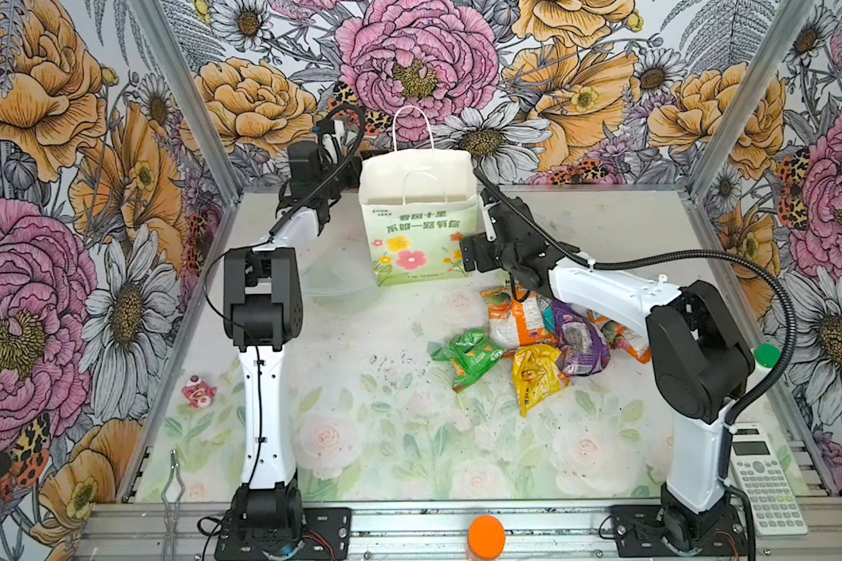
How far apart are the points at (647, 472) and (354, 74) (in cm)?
93.4
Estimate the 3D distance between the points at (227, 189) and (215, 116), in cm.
20.6
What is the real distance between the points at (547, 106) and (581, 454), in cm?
71.2
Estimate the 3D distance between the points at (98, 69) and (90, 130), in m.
0.106
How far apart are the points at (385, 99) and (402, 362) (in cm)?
56.3
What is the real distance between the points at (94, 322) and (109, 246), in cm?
12.7
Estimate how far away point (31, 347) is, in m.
0.666
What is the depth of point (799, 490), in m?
0.801
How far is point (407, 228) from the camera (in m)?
0.915
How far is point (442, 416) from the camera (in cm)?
87.7
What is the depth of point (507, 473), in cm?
81.4
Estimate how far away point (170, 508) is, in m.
0.778
